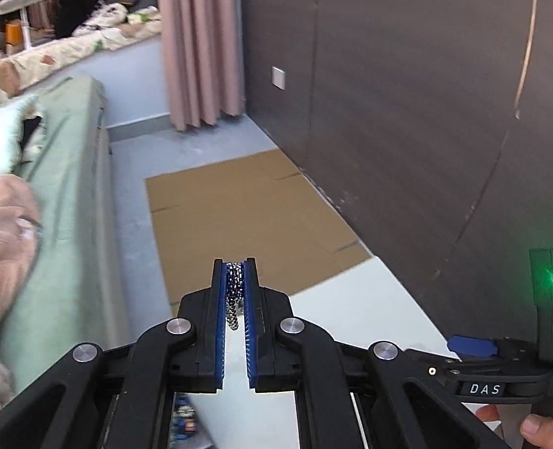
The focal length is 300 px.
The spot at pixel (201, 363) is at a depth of 7 centimeters.
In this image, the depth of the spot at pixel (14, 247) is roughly 39 centimeters.
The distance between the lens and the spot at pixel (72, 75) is 116 centimeters.
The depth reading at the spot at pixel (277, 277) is 97 centimeters.
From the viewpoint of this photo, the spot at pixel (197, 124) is 157 centimeters away.
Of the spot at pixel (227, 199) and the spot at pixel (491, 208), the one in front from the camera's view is the spot at pixel (491, 208).
